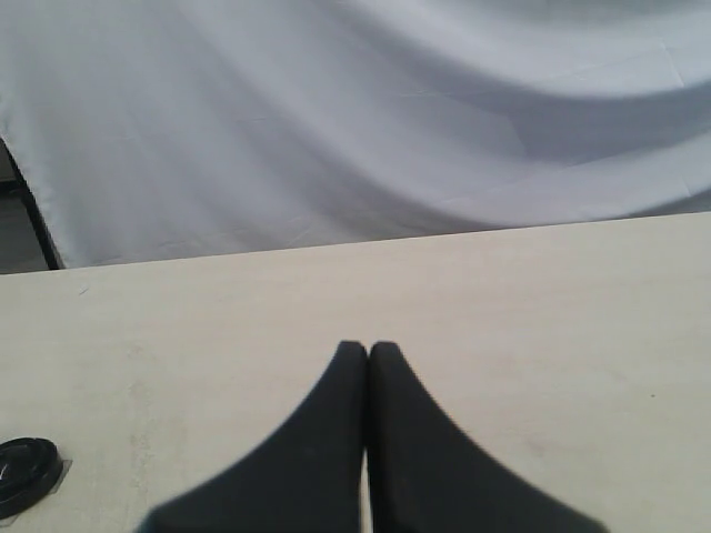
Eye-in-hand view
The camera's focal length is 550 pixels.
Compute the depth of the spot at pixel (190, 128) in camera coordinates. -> 122 cm, roughly.
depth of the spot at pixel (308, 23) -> Approximately 110 cm.
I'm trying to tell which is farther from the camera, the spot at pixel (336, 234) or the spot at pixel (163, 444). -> The spot at pixel (336, 234) is more distant.
